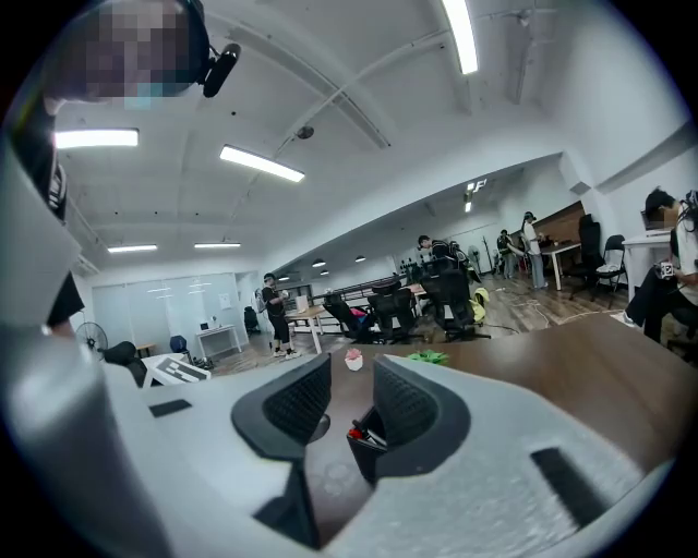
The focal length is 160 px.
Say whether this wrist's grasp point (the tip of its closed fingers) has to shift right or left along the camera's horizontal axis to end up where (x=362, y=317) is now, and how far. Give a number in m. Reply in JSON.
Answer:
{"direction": "right", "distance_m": 0.188}

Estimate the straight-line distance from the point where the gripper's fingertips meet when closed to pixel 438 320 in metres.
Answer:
1.988

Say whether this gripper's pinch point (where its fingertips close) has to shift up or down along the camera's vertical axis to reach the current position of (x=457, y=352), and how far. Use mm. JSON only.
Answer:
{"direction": "down", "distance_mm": 235}

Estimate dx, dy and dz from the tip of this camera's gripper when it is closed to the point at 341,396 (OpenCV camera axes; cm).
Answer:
(-2.1, 33.7, 34.5)

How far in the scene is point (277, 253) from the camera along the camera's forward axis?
5.166 metres

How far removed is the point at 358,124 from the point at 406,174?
3.809 feet

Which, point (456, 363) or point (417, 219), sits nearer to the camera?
point (456, 363)

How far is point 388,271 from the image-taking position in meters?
4.745

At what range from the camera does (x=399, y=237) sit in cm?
485.0

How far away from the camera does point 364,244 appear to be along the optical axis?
508.0 centimetres

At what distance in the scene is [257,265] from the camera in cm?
551.6

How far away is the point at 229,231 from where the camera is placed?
4652 mm

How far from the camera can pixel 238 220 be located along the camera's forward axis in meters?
4.299

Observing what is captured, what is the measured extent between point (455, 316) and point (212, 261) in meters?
6.271

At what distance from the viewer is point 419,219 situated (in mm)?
4566

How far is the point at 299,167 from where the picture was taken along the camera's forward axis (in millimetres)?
2983

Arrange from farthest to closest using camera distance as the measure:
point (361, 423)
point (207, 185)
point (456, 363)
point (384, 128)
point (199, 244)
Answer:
1. point (199, 244)
2. point (207, 185)
3. point (384, 128)
4. point (456, 363)
5. point (361, 423)

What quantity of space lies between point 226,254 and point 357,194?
15.326 ft

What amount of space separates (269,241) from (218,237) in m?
1.740

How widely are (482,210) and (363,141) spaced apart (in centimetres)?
362.5

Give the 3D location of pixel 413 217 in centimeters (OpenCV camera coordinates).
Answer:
(188.8, -168.4, 461.5)

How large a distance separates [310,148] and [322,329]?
4.007 meters

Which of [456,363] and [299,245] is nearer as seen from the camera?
[456,363]

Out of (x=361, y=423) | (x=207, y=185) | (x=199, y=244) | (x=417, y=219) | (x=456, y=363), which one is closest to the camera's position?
(x=361, y=423)

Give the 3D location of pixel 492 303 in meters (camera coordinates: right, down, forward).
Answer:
(2.911, 0.619, 2.746)

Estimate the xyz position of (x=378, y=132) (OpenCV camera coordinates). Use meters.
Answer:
(0.474, -2.383, 2.254)
